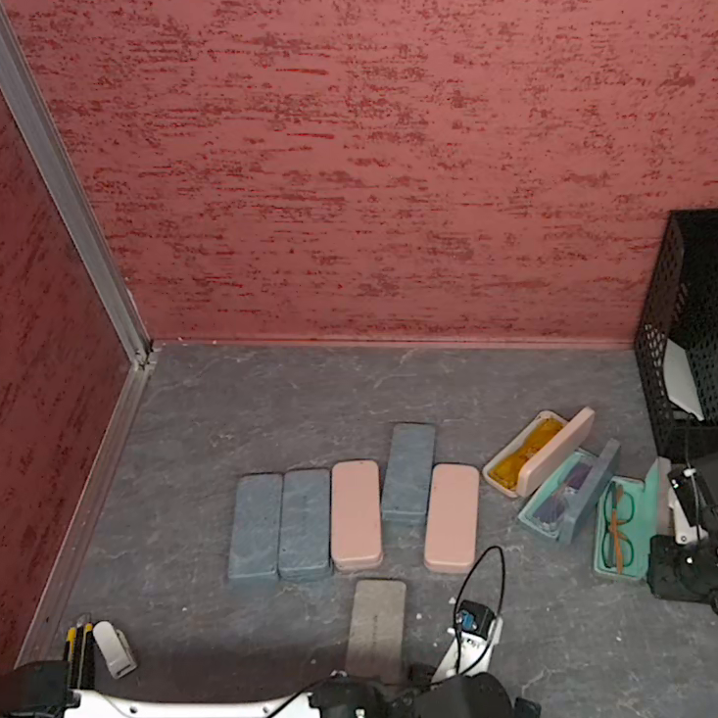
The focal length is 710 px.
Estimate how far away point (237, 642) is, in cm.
90.2
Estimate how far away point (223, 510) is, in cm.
102.6
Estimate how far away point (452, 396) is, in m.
1.166
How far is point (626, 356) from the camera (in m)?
1.230
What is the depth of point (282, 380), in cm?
118.9
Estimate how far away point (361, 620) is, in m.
0.886
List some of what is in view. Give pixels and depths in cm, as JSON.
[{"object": "pink case with yellow glasses", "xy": [540, 449], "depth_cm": 99.3}, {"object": "black mesh file holder", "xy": [682, 347], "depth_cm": 121.5}]
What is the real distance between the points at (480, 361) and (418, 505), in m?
0.333
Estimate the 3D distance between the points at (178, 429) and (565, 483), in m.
0.606
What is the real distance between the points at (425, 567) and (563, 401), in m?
0.381
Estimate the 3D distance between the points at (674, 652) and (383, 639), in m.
0.368
